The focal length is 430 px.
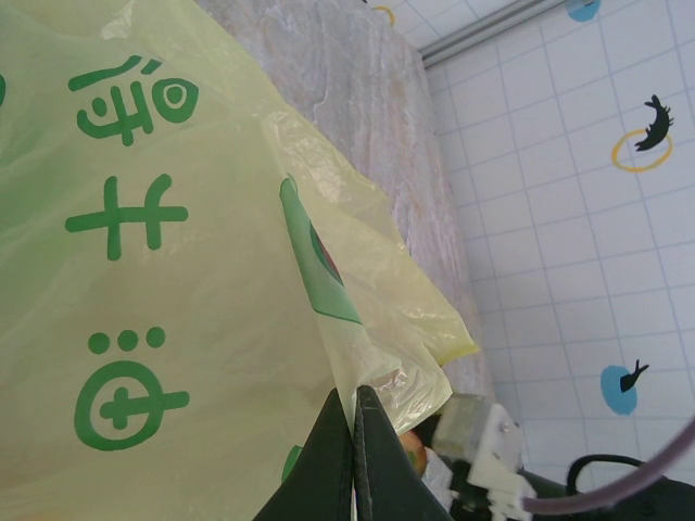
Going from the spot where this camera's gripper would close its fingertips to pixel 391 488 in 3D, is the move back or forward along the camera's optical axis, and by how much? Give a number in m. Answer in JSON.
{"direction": "back", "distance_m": 0.039}

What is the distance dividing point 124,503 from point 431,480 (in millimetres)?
393

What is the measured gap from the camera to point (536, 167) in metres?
0.743

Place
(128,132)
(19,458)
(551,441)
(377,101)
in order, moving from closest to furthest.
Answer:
(19,458) < (128,132) < (377,101) < (551,441)

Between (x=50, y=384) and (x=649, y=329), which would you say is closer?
(x=50, y=384)

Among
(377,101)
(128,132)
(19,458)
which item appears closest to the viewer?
(19,458)

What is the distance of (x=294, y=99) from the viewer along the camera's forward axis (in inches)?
16.24

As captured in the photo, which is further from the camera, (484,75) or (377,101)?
(484,75)

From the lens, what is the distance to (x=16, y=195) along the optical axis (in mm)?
169

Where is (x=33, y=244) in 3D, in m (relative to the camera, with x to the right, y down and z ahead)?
(-0.124, -0.007, 0.167)

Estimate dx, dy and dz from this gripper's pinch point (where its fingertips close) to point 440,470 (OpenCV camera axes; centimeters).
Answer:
(11.1, 21.6, 41.0)

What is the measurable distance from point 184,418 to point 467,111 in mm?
774

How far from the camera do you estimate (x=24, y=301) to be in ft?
0.541

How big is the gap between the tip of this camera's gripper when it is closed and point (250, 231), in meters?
0.119

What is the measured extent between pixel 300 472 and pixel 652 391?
803 millimetres

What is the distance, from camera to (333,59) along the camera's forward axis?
1.627 feet

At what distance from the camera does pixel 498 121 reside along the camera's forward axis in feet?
2.543

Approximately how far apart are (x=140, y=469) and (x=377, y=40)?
615mm

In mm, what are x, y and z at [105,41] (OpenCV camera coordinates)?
(-109, -100, 190)

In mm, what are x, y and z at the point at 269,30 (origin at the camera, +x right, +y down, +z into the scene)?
(-72, -219, 400)

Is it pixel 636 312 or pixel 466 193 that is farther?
pixel 466 193

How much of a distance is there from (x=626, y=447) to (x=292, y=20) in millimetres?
804

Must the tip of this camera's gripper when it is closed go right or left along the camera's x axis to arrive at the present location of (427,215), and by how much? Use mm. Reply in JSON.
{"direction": "right", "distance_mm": 121}

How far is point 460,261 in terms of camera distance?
730 millimetres

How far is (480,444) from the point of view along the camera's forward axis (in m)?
0.234

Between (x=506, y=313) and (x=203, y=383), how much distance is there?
0.689 m

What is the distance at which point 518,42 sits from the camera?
0.749 metres
